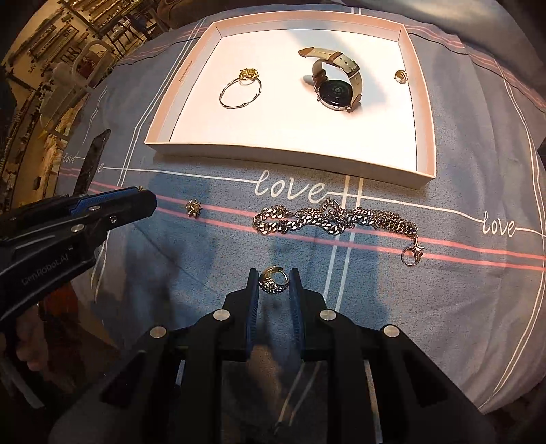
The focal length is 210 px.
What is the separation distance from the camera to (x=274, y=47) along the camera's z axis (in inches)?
8.56

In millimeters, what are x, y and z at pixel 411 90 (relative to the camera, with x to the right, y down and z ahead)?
(161, -151, 168)

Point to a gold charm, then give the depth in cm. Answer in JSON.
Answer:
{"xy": [248, 74], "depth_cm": 21.0}

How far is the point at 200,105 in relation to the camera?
0.228 metres

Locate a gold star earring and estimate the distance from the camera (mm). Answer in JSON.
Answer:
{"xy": [193, 208], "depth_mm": 204}

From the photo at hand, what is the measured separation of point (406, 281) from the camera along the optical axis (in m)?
0.152

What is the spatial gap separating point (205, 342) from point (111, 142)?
393mm

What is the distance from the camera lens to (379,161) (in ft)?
0.564

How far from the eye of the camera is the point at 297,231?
0.607 ft

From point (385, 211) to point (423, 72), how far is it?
205 millimetres

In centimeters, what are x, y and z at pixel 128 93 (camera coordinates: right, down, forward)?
(-29.3, -26.1, 29.2)

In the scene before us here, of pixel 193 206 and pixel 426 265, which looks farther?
pixel 193 206

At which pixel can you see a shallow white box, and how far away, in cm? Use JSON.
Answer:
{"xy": [273, 149], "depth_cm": 16.1}

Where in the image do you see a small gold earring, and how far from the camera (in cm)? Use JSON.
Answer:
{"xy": [400, 75], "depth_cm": 16.9}

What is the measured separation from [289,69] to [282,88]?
0.035 metres

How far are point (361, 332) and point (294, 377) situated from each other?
0.128m

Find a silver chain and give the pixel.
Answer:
(334, 219)

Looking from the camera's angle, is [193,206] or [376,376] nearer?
[376,376]

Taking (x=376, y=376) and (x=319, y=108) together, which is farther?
(x=319, y=108)

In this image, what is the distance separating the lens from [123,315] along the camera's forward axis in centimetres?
21.0

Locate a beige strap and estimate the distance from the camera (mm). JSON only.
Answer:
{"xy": [357, 85], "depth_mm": 148}

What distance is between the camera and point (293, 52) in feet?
0.685

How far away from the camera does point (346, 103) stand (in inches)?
6.95
